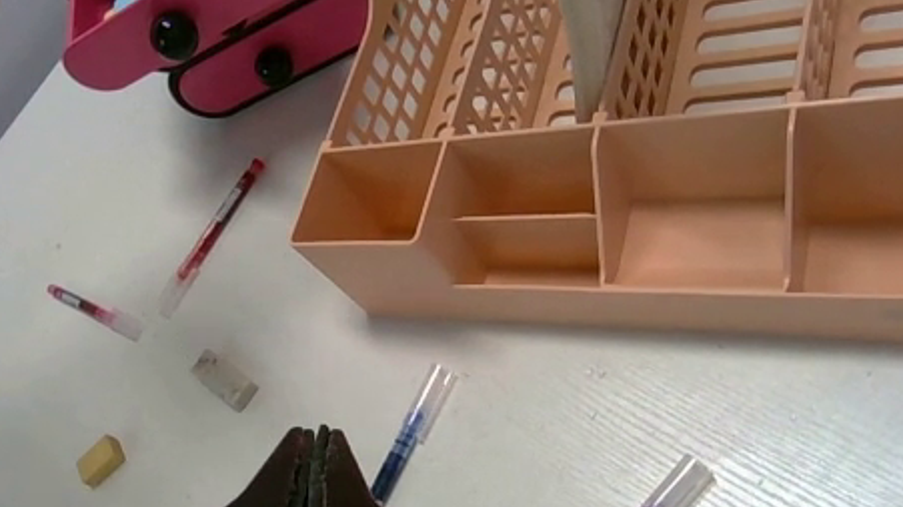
If you walked around to the far side and faced the camera, would the blue pen at pixel (423, 409) be on your left or right relative to the black knob at pixel (175, 37)?
Left.
If the arm jogs its gripper a bit to the left in the camera image, does that move it toward or away from the black knob at pixel (175, 37)?
Toward.
If someone crossed the blue pen at pixel (423, 409) over to the gripper's opposite side, would it move right or left as seen by the camera?
Left.
